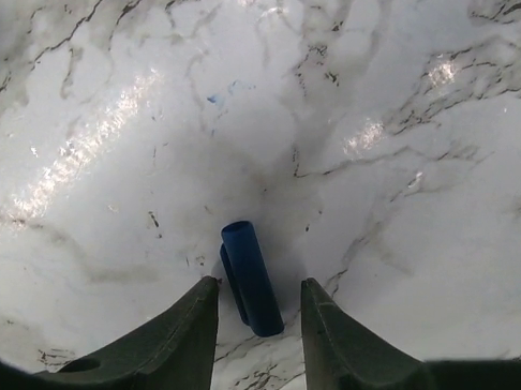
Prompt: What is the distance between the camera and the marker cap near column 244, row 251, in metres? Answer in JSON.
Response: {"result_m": 0.140}

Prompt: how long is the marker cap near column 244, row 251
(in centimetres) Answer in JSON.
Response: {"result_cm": 4.3}

